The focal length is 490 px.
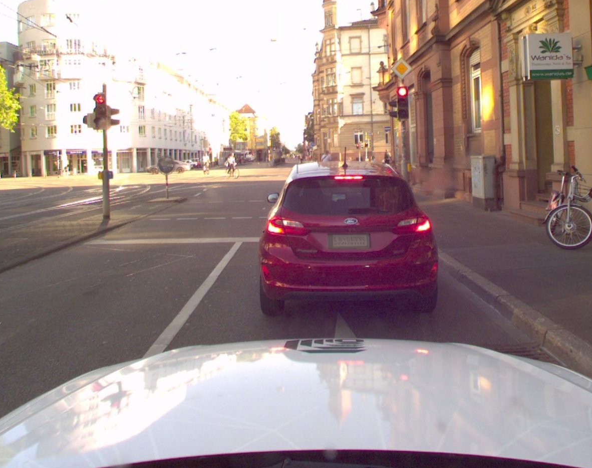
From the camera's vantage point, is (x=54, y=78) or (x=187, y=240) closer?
(x=187, y=240)

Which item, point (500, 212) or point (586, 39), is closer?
point (586, 39)

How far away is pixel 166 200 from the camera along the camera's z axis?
16.7 m

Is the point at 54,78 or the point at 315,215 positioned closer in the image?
the point at 315,215

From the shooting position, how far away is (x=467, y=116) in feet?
43.1

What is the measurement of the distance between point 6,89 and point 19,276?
248 ft

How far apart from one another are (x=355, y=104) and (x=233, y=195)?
4608 centimetres

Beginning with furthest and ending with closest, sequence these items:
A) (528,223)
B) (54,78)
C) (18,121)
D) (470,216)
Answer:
(18,121), (54,78), (470,216), (528,223)

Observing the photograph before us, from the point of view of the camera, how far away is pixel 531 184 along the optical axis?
32.2 ft

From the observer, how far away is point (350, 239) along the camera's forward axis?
4352 mm

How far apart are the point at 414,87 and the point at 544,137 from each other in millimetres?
8091

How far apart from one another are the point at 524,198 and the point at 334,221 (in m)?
7.19

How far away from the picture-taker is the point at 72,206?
53.9 ft

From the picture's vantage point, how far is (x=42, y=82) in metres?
61.9

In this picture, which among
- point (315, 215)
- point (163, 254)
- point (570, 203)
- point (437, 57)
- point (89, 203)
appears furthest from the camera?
point (89, 203)

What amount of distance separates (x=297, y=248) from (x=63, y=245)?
5.90 meters

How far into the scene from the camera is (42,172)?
63.9 m

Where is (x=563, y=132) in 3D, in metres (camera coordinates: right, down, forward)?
(4.64, -1.73, 8.09)

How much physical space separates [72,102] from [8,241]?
60.3m

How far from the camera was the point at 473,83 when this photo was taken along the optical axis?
1285 cm

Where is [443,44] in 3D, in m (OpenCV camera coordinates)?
(4.42, -5.57, 13.65)

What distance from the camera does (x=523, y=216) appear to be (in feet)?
30.5

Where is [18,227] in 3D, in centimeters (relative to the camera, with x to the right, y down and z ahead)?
(-627, -22, 1143)
